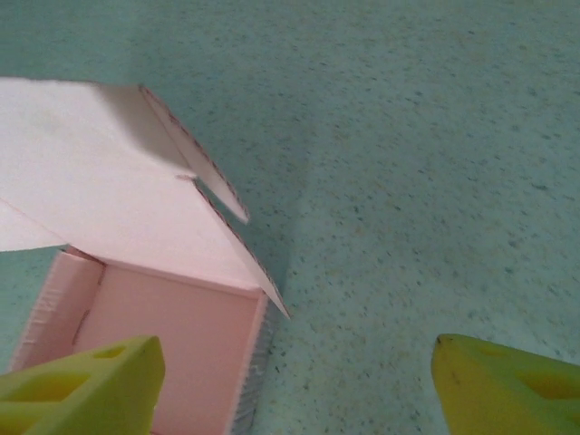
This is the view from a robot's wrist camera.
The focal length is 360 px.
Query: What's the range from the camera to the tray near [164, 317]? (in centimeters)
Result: ~25 cm
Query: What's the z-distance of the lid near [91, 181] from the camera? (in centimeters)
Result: ~15 cm
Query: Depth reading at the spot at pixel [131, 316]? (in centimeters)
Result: ~26 cm
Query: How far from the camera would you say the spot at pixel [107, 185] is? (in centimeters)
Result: ~15 cm
